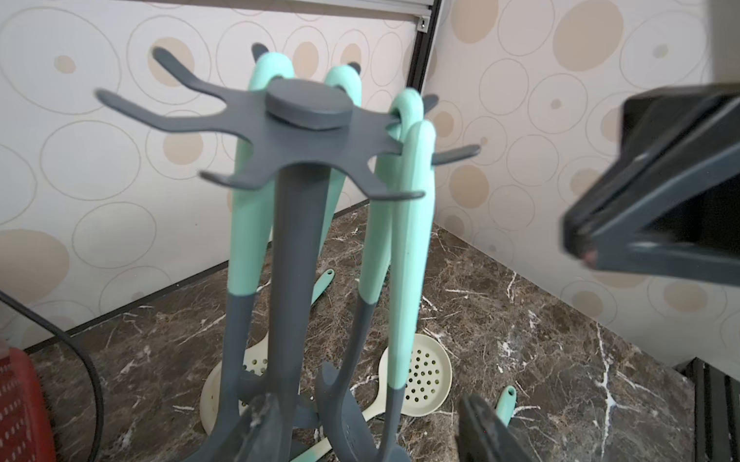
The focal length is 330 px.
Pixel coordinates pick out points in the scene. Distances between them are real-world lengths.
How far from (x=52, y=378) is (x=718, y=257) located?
0.619 m

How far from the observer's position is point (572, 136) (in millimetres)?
636

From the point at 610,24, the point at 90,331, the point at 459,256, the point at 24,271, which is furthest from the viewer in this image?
the point at 459,256

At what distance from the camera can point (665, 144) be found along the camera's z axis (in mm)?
121

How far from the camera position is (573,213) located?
4.84 inches

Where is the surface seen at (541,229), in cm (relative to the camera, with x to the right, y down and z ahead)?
(38.2, -0.5, 73.0)

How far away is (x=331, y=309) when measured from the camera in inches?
22.30

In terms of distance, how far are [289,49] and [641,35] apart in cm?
57.4

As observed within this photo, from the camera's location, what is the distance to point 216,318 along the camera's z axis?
0.514 m

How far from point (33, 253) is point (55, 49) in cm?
24.3

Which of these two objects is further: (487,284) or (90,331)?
(487,284)

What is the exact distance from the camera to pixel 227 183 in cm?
7.3

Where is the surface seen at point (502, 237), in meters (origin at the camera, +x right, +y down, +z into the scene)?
(0.324, 0.015, 0.801)

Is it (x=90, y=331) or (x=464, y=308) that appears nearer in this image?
(x=90, y=331)

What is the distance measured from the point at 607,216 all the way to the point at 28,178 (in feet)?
1.829

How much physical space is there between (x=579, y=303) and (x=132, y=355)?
83.6 cm

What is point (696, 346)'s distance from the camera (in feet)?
2.014

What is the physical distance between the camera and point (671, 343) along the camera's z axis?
0.639 meters

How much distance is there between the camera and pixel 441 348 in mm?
479

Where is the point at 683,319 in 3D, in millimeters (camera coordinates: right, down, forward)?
(581, 152, 614)

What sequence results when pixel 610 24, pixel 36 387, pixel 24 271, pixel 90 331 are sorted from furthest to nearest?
pixel 610 24 → pixel 90 331 → pixel 24 271 → pixel 36 387

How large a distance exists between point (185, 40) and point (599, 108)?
2.243ft

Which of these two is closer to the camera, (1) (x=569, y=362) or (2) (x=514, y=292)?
(1) (x=569, y=362)
